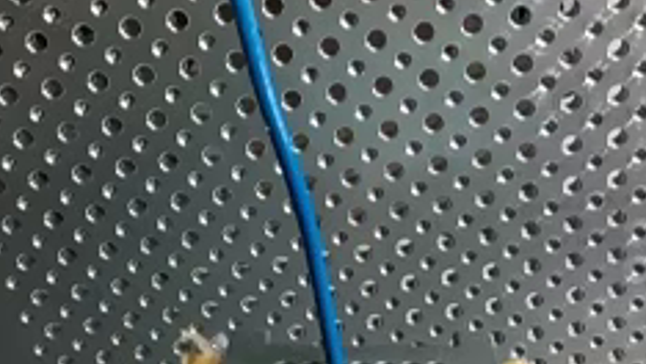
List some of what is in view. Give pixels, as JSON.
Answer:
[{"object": "thin blue cable", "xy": [280, 142]}]

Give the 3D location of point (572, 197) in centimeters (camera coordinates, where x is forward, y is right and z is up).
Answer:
(38.3, 11.6, -0.7)

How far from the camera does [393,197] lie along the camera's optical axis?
0.384 meters

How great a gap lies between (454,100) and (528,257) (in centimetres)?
8.8

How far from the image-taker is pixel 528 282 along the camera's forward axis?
401mm

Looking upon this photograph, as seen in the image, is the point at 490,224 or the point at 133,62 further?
the point at 490,224

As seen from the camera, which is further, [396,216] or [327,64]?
[396,216]

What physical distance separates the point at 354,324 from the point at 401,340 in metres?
0.026

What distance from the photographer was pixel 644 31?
0.351 m

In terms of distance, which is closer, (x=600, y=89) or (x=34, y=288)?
(x=600, y=89)

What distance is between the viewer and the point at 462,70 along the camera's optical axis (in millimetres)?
360

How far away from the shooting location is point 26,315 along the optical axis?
417mm

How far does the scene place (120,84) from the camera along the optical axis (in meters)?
0.365

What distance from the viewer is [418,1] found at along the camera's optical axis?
34.9 centimetres

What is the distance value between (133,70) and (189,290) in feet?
0.366

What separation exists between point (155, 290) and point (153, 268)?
1.3 centimetres

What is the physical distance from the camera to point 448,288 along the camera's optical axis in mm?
404

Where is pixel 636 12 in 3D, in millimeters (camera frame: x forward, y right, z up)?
(348, 129, 70)
